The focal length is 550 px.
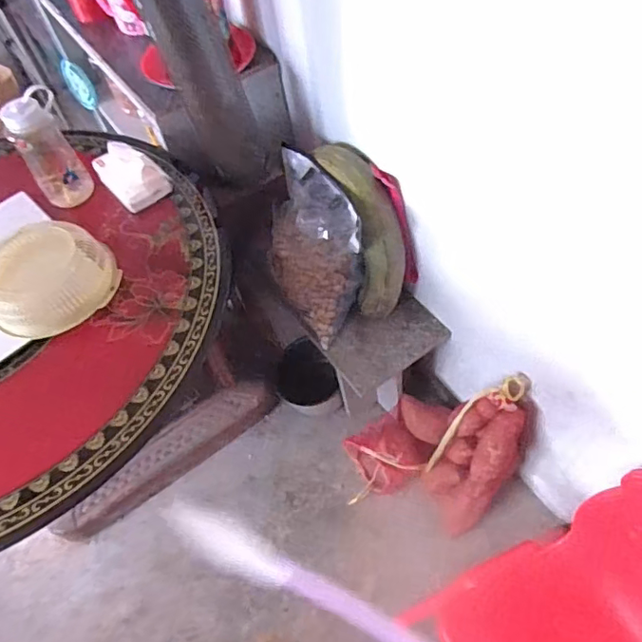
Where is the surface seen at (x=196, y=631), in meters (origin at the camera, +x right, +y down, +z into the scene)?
(-0.277, 0.690, 1.223)

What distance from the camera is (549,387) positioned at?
1048mm

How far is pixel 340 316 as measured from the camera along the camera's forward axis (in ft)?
3.968

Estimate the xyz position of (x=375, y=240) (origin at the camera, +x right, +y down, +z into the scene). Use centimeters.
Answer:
(10.9, -15.9, 109.8)

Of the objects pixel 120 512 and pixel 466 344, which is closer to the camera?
pixel 466 344

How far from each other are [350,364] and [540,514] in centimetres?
56.9

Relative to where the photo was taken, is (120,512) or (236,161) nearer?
(236,161)

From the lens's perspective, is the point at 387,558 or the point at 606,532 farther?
the point at 387,558

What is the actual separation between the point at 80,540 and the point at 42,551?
0.279 feet

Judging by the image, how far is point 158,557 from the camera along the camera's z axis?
52.93 inches

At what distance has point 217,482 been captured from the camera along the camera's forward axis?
4.710 feet

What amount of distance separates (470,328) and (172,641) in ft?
3.204

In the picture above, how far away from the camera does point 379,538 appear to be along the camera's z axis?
1.271 meters

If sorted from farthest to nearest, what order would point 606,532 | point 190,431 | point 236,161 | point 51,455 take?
point 190,431 > point 236,161 > point 51,455 > point 606,532

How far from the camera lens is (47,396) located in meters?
0.963

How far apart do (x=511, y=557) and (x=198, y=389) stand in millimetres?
802

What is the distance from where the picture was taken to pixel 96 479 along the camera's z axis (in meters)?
0.807

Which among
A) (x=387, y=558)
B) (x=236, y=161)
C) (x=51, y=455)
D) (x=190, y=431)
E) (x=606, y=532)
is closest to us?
(x=606, y=532)

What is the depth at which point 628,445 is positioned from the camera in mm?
941

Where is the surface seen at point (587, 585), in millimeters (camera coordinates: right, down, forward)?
(426, 423, 860)

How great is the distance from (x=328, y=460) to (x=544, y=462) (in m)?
0.527

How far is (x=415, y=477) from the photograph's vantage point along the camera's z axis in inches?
51.44

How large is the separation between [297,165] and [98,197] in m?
0.416
